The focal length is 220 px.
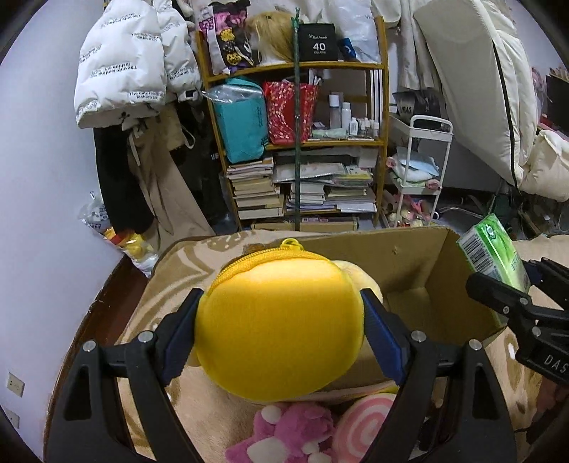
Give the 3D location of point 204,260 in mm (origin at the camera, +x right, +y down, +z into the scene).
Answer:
(-144, 52, 390)

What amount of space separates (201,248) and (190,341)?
1.193ft

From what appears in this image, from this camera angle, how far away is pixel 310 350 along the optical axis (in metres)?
0.085

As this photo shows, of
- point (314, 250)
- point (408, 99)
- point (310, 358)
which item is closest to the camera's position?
point (310, 358)

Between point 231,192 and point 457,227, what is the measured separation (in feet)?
3.897

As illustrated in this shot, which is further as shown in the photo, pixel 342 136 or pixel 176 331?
pixel 342 136

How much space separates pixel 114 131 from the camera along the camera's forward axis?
0.554 meters

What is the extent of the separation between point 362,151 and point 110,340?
57.35 inches

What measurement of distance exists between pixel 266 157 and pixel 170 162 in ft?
1.299

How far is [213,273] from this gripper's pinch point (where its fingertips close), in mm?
254

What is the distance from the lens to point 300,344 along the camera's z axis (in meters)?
0.085

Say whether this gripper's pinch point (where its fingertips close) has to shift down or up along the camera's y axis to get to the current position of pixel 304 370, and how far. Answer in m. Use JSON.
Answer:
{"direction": "down", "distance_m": 0.027}

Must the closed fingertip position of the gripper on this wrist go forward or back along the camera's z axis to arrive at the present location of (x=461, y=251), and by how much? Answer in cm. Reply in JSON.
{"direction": "forward", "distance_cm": 5.7}

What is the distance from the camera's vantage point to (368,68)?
0.625 metres

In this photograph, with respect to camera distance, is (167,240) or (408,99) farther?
(167,240)

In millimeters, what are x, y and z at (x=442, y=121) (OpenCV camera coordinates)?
(562, -387, 536)

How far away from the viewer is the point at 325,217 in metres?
1.046

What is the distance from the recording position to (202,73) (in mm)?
617

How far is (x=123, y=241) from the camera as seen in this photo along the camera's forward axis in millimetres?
776

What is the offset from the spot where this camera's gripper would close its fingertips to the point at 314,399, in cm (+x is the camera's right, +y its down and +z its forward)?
(2.6, 9.3, 0.1)

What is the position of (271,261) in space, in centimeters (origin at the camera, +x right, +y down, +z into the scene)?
(-0.5, 1.3, 9.8)

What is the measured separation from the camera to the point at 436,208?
1.006 meters

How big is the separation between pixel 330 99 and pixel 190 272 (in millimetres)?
813

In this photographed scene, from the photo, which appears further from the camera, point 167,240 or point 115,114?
point 167,240

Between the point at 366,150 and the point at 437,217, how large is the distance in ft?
1.876

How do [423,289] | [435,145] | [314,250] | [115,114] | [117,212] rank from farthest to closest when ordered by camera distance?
[435,145]
[117,212]
[115,114]
[423,289]
[314,250]

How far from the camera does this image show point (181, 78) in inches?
21.33
